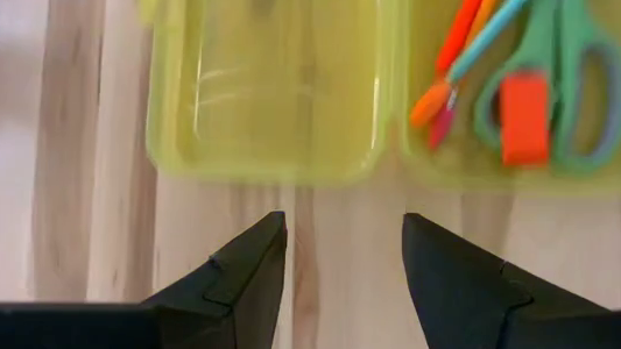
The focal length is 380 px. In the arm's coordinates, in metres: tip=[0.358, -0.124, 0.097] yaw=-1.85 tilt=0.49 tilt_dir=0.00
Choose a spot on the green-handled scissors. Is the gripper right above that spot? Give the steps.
Green-handled scissors: pixel (557, 82)
Going straight down, the gripper lands at: (361, 222)
Error right in the picture ~ 0.103 m
Error up in the picture ~ 0.071 m
Picture right, in the arm's axes = (cos(yaw), sin(yaw)) = (cos(-1.85), sin(-1.85)) = (-0.276, -0.961)
Picture up, in the arm's axes = (-sin(yaw), cos(yaw)) = (0.961, -0.276)
Move = error right * picture right + error up * picture up = 0.103 * (-0.276, -0.961) + 0.071 * (0.961, -0.276) = (0.040, -0.119) m
Goal = tip + move = (0.358, -0.124) + (0.040, -0.119) = (0.398, -0.243) m
Length of the move = sqrt(0.040**2 + (-0.119)**2) = 0.126 m
Lined up (within 0.02 m)? 0.126 >= 0.02, so no
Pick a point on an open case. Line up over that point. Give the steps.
Open case: pixel (279, 70)
Going straight down, the gripper lands at: (361, 222)
Error right in the picture ~ -0.047 m
Error up in the picture ~ 0.089 m
Picture right, in the arm's axes = (cos(yaw), sin(yaw)) = (cos(-1.85), sin(-1.85)) = (-0.276, -0.961)
Picture up, in the arm's axes = (-sin(yaw), cos(yaw)) = (0.961, -0.276)
Move = error right * picture right + error up * picture up = -0.047 * (-0.276, -0.961) + 0.089 * (0.961, -0.276) = (0.099, 0.021) m
Goal = tip + move = (0.358, -0.124) + (0.099, 0.021) = (0.457, -0.103) m
Length of the move = sqrt(0.099**2 + 0.021**2) = 0.101 m
Already lined up (within 0.02 m)? 0.101 >= 0.02, so no
